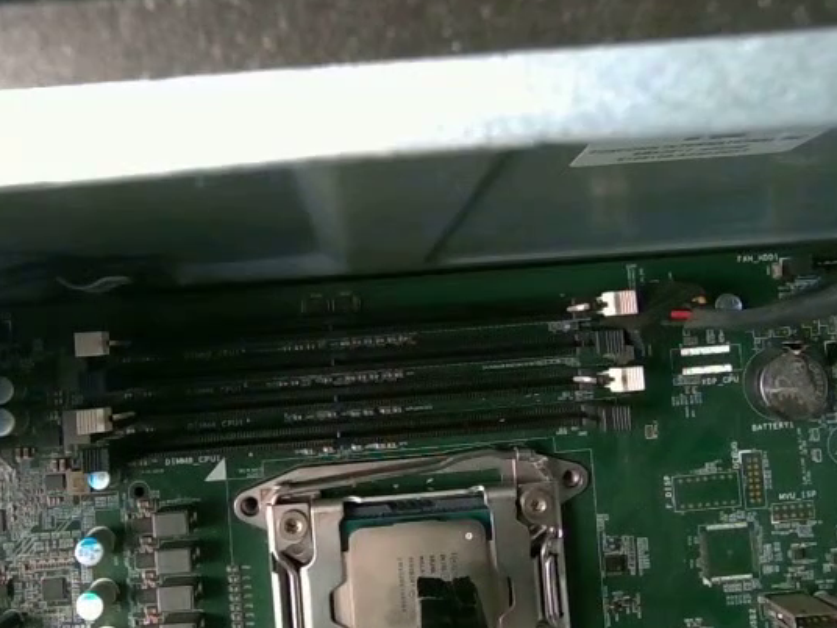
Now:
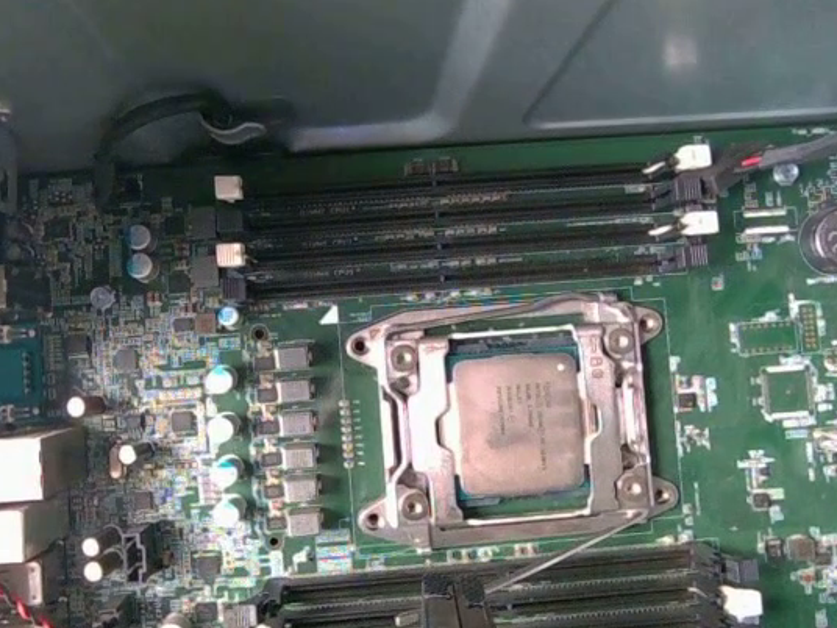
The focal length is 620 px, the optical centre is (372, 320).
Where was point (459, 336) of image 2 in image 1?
[357, 500]
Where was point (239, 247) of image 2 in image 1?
[103, 412]
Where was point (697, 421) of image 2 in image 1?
[626, 586]
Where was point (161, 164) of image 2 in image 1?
[31, 303]
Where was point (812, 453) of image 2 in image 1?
[756, 621]
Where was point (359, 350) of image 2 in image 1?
[250, 510]
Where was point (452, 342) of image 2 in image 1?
[348, 506]
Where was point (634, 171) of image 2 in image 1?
[558, 310]
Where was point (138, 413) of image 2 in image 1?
[5, 579]
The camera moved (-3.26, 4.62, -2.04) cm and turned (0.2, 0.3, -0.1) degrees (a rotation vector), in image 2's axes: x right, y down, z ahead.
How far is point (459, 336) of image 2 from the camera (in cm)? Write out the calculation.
Same point in image 1: (357, 500)
Lens distortion: small
Corrected for the turn = (357, 500) rotated by (-0.2, -0.3, 0.1) degrees = (353, 502)
Shift in y = 502 - 336 = 166 px
Pixels from centre = 502 - 320 = 182 px
Depth = (focal length * move down - pixels from centre * move ahead) / shift = (620 * 4.62 - 182 * (-2.04)) / 166 = (2864.4 - (-371.28)) / 166 = 3235.68 / 166 = 19.5 cm
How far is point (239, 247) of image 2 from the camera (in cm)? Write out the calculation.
Same point in image 1: (103, 412)
Lens distortion: small
Corrected for the turn = (103, 412) rotated by (-0.2, -0.3, 0.1) degrees = (99, 414)
Shift in y = 414 - 247 = 167 px
Pixels from centre = 414 - 320 = 94 px
Depth = (focal length * move down - pixels from centre * move ahead) / shift = (620 * 4.62 - 94 * (-2.04)) / 167 = (2864.4 - (-191.76)) / 167 = 3056.16 / 167 = 18.3 cm
